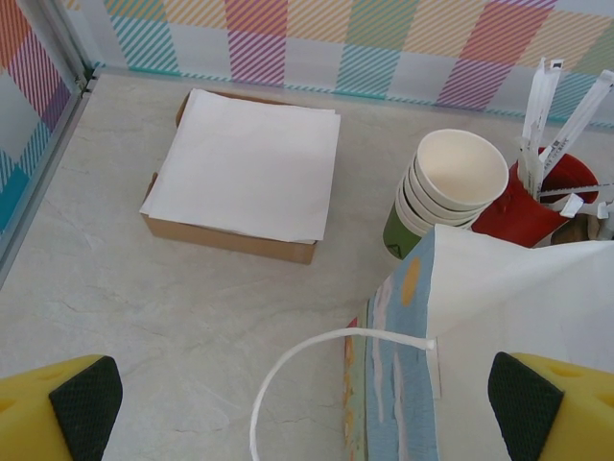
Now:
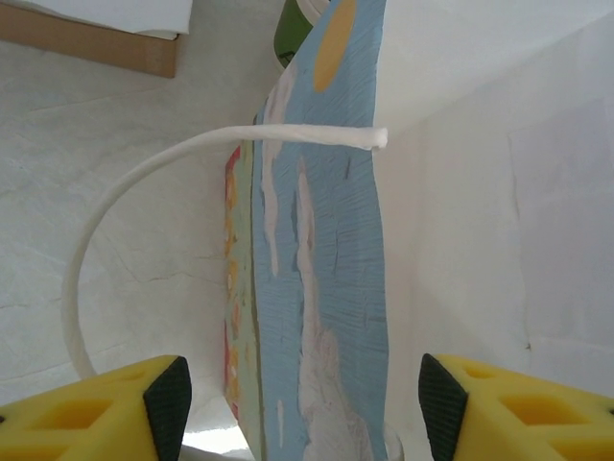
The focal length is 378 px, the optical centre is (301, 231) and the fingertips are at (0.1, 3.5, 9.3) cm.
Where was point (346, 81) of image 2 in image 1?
[414, 306]
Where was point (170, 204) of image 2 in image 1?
[302, 359]
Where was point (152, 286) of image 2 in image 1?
[284, 427]
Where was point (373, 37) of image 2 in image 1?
[426, 289]
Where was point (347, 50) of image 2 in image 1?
[415, 289]
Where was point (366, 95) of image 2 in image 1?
[423, 319]
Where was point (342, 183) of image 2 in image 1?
[415, 364]
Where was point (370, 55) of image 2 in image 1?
[425, 298]
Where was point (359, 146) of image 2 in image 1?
[419, 347]
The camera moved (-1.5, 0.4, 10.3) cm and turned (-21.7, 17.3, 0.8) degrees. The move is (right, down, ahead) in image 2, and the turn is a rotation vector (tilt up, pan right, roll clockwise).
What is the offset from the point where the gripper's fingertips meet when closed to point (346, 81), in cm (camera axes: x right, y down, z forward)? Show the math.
In image 1: (414, 306)
Lens distortion: small
With the camera's turn undone = (414, 306) rotated by (21.7, -17.3, -0.8) degrees = (295, 159)
Shift in y = 159 - 81 = 78 px
Pixels from centre = 159 - 231 = -72 px
Depth = (focal length × move down - pixels from centre × move ahead) / shift = (378 × 0.4 - (-72) × 10.3) / 78 = (151.2 - (-741.6)) / 78 = 892.8 / 78 = 11.4 cm
Right of the camera = (x - centre x) × depth / focal length = (346 - 301) × 11.4 / 378 = 1.4 cm
Down from the camera = (y - centre y) × depth / focal length = (81 - 231) × 11.4 / 378 = -4.5 cm
From the fingertips = (right, down, depth) - fingertips = (1.4, -4.5, 11.4) - (0.1, 3.5, 9.3) = (1.3, -8.0, 2.1) cm
Is that point where the fingertips would close? no
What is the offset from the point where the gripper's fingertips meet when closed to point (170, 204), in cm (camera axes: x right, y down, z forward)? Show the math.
In image 1: (302, 359)
Lens distortion: small, but the shift is too small to rely on once the turn is undone
Estimated depth ≈ 32.7 cm
Right of the camera = (x - centre x) × depth / focal length = (170 - 301) × 32.7 / 378 = -11.3 cm
Down from the camera = (y - centre y) × depth / focal length = (204 - 231) × 32.7 / 378 = -2.3 cm
From the fingertips = (right, down, depth) - fingertips = (-11.3, -2.3, 32.7) - (0.1, 3.5, 9.3) = (-11.4, -5.8, 23.4) cm
Is that point where the fingertips would close? no
